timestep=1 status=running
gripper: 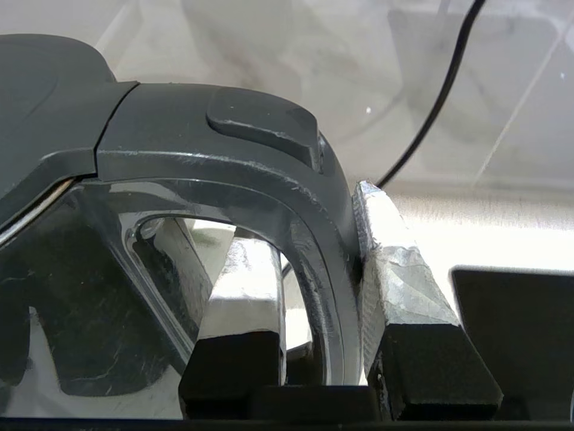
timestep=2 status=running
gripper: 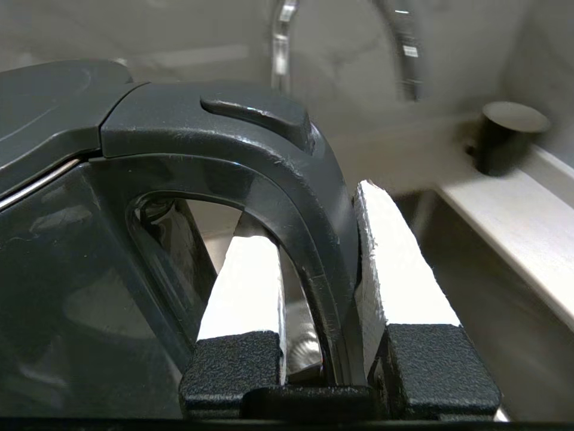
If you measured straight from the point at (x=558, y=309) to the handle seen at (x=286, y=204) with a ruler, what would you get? Straight line: 0.514 m.
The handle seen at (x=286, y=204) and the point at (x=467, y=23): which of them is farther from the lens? The farther one is the point at (x=467, y=23).
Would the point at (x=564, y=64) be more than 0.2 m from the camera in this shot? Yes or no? yes
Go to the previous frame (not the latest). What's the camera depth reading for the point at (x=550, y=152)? About 0.376 m from the camera.
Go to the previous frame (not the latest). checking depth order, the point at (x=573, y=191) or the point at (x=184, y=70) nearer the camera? The point at (x=184, y=70), I think.
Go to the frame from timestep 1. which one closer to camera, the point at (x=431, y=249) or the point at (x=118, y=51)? The point at (x=118, y=51) is closer to the camera.
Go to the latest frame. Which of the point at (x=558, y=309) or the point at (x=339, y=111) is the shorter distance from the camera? The point at (x=558, y=309) is in front.
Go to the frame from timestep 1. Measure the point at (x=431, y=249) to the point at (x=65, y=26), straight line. roughly 0.396 m
